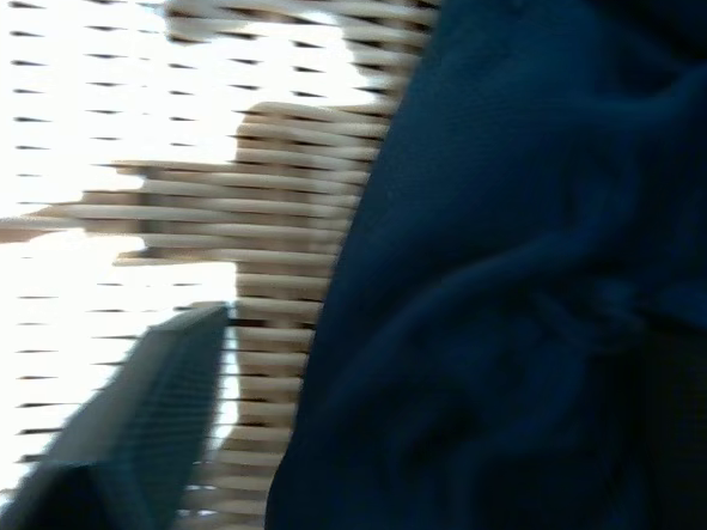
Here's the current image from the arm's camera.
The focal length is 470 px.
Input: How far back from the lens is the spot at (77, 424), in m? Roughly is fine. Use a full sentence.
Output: The range from the camera to the spot at (77, 424) is 0.05 metres.
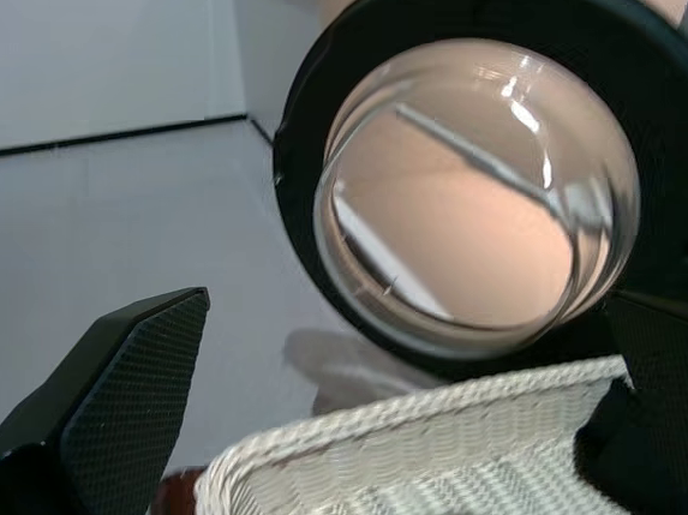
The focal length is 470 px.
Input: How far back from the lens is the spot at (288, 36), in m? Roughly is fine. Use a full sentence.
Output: The range from the camera to the spot at (288, 36) is 1.12 metres.
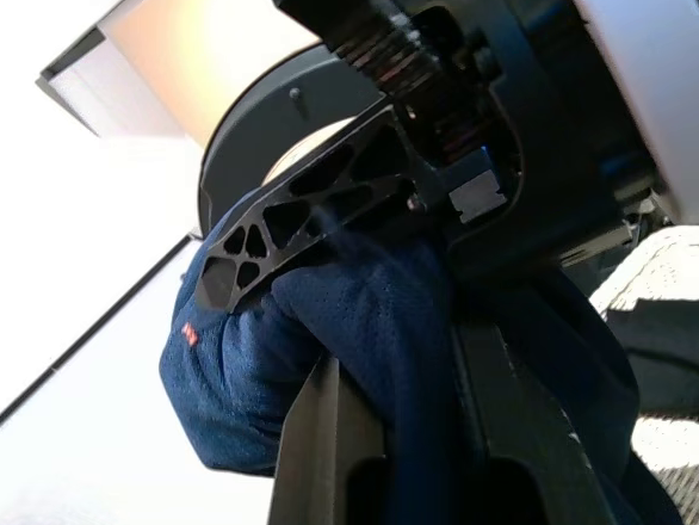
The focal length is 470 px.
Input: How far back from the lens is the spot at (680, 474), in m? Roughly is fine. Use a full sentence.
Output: The range from the camera to the spot at (680, 474) is 0.32 metres.
